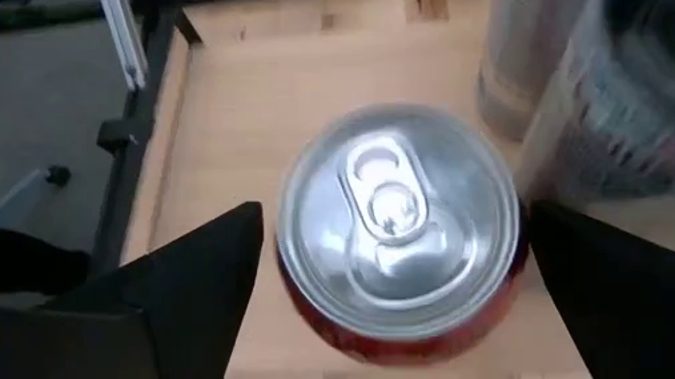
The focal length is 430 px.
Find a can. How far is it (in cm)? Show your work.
Pixel: (404, 248)
Opposite edges: (277, 239), (520, 230)
Span in the image = sqrt((520 - 277)^2 + (239 - 230)^2) = 243 px
Physical span ≈ 4.8 cm
Depth = focal length * physical span / span in the image = 430 * 4.8 / 243 = 8.5 cm
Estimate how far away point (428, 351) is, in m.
0.080
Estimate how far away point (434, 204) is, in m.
0.087
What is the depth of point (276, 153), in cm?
25.5
